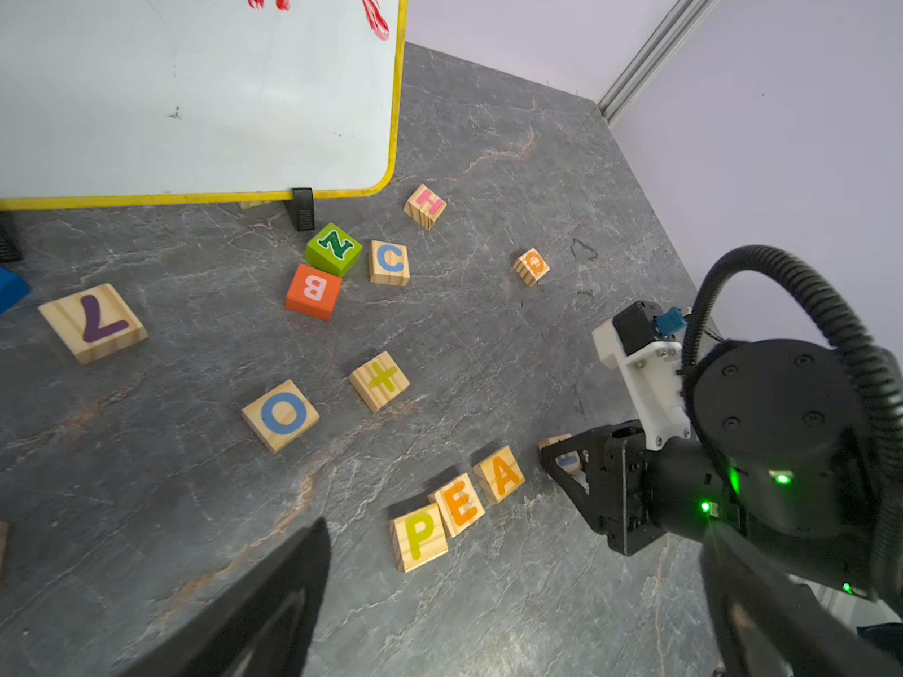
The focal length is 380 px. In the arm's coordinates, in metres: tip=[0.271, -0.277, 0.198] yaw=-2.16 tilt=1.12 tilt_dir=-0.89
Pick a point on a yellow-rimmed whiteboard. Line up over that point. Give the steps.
Yellow-rimmed whiteboard: at (125, 102)
Where the gripper would land: (342, 575)
Error right in the image ≈ -0.173 m
Error up in the image ≈ 0.202 m
Image right, in the arm's axes = (cos(yaw), sin(yaw)) = (cos(-2.16), sin(-2.16)) = (-0.556, -0.831)
Image up, in the arm's axes = (-sin(yaw), cos(yaw)) = (0.831, -0.556)
Move = error right · image right + error up · image up = -0.173 · (-0.556, -0.831) + 0.202 · (0.831, -0.556) = (0.264, 0.031) m
Target = tip + move = (0.271, -0.277) + (0.264, 0.031) = (0.535, -0.246) m
Length of the move = √(0.264² + 0.031²) = 0.266 m
Lined up already (within 0.02 m)? 0.266 ≥ 0.02, so no
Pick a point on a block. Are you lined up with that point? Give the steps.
Block: at (91, 318)
Where the gripper would land: (342, 575)
Error right in the image ≈ -0.157 m
Error up in the image ≈ 0.108 m
Image right, in the arm's axes = (cos(yaw), sin(yaw)) = (cos(-2.16), sin(-2.16)) = (-0.556, -0.831)
Image up, in the arm's axes = (-sin(yaw), cos(yaw)) = (0.831, -0.556)
Move = error right · image right + error up · image up = -0.157 · (-0.556, -0.831) + 0.108 · (0.831, -0.556) = (0.177, 0.070) m
Target = tip + move = (0.271, -0.277) + (0.177, 0.070) = (0.448, -0.207) m
Length of the move = √(0.177² + 0.070²) = 0.190 m
Lined up (within 0.02 m)? 0.190 ≥ 0.02, so no
